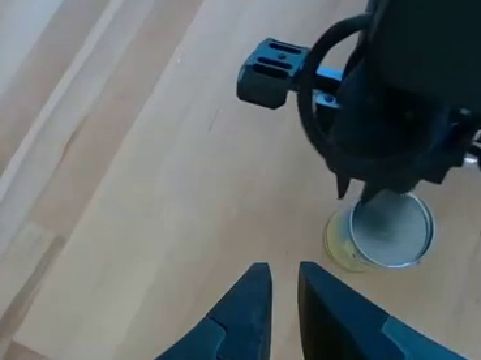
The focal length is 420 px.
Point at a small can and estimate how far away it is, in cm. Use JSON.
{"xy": [381, 230], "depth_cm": 34.4}
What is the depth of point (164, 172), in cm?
43.6
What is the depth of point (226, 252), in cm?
42.3
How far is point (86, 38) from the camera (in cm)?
46.2
